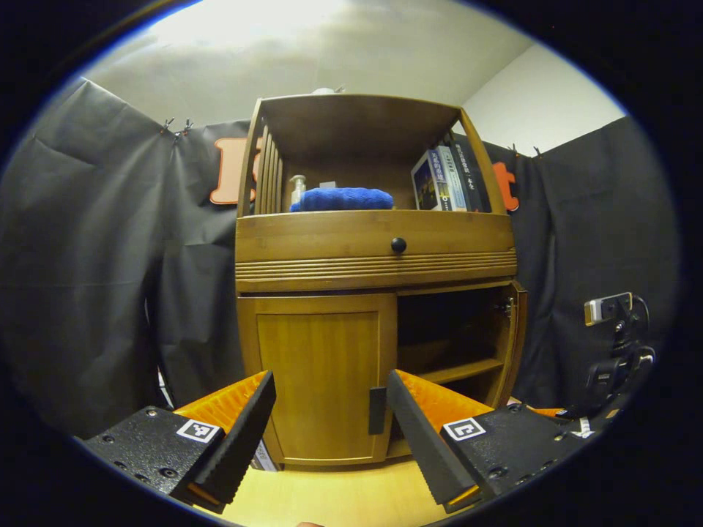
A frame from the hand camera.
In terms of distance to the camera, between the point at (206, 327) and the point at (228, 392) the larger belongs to the point at (206, 327).
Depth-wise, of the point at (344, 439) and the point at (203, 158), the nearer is the point at (344, 439).
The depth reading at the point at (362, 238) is 37.8 cm.
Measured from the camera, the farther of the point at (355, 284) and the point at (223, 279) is the point at (223, 279).
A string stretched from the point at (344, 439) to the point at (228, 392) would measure 44.1 cm.
